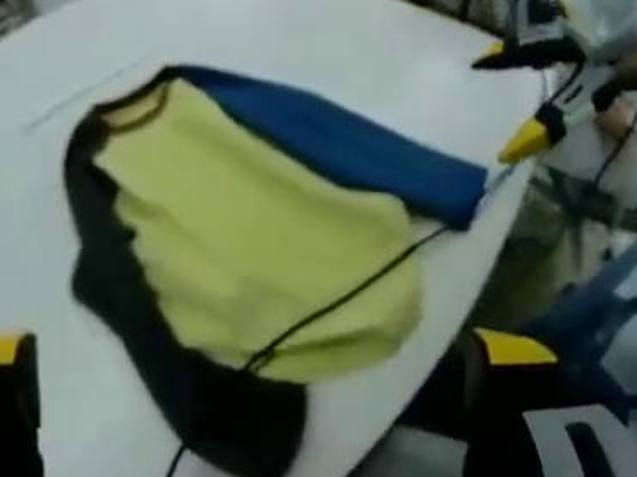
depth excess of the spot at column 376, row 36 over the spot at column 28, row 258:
0.268 m.
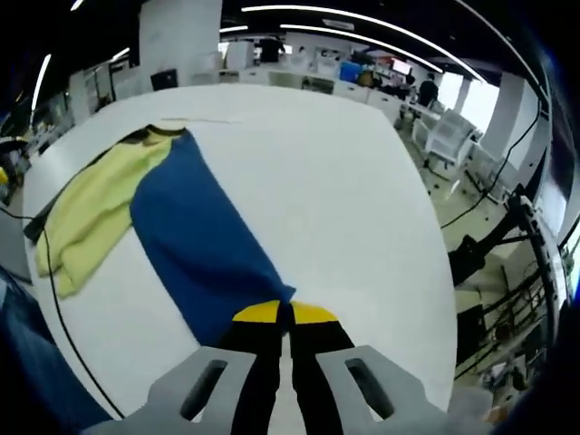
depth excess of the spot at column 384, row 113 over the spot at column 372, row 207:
1.494 m.
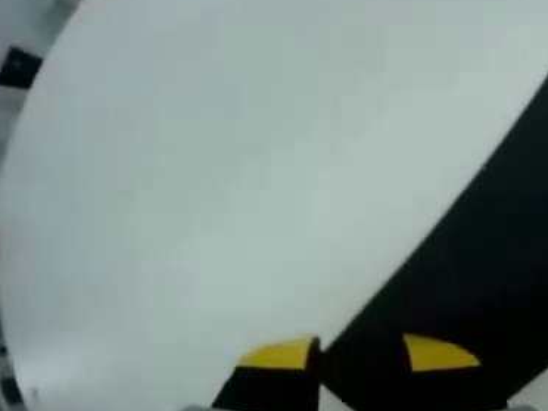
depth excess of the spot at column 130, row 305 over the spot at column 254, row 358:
0.148 m.
